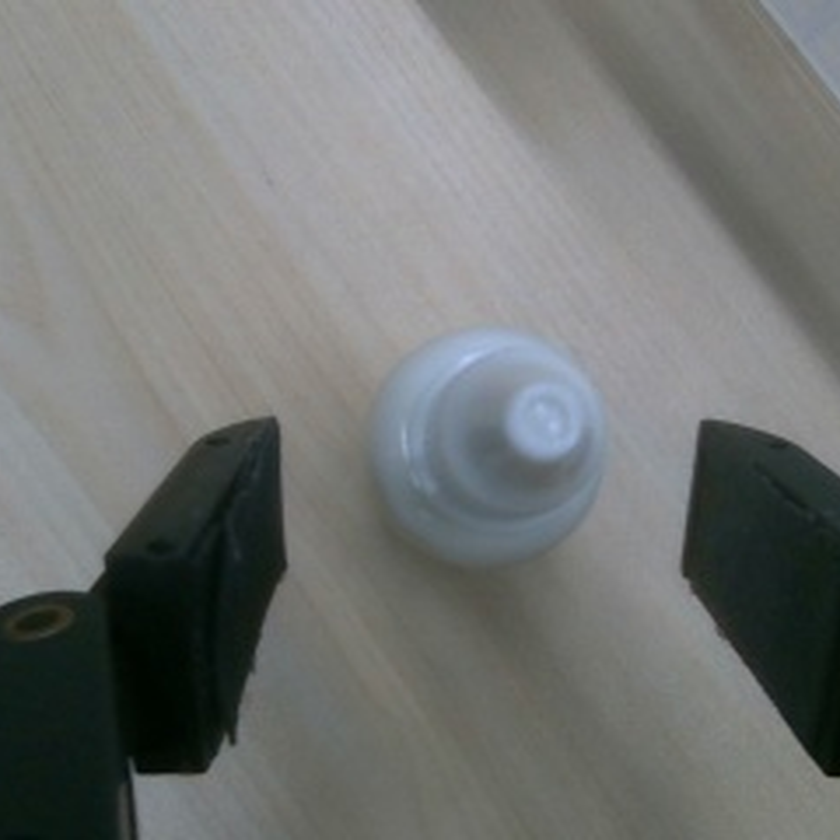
For my lab report, what is the width of the small white bottle in centimetres? No need to be exact. Write numbers in words.
four centimetres
Depth of the small white bottle from the viewer in centimetres? No need to be exact. Write numbers in words.
fourteen centimetres
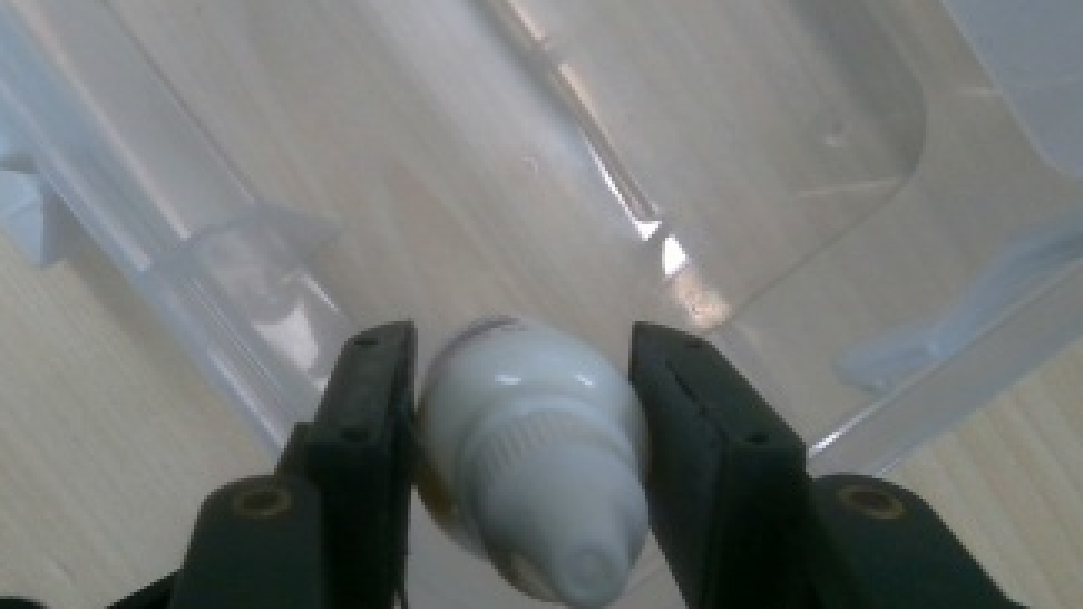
For my lab report, what is the width of the white bottle in centimetres? No need to be exact. Write numbers in words.
three centimetres
Depth of the white bottle from the viewer in centimetres? No need to be exact. Write numbers in words.
eight centimetres
